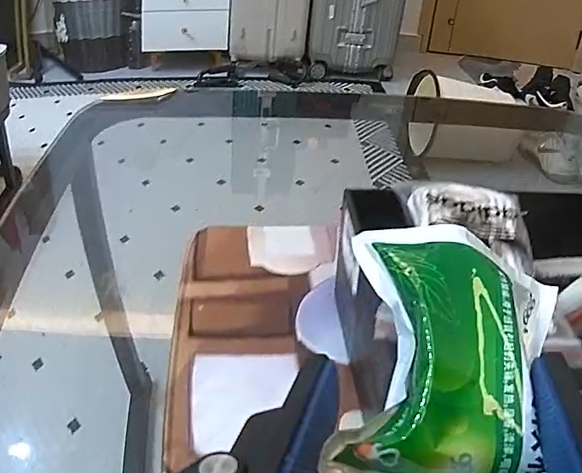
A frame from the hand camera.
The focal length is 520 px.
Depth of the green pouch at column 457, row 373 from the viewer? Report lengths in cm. 10.7 centimetres
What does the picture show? A gripper handles a green and white packet beside a dark box on a glass-topped table in a room with suitcases and shoes on the floor.
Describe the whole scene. A gripper with dark blue fingers is at a green and white packet over a glass-topped table, next to a dark open box with other packaged items in it. A brown mat with pale shapes lies beside the box. Beyond the table are a white floor with small dark diamonds, suitcases, a white drawer unit, a cylinder lying on its side and some shoes.
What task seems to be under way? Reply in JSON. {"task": "moving a green packet into or out of a dark box", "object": "green and white packet", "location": "glass-topped table"}
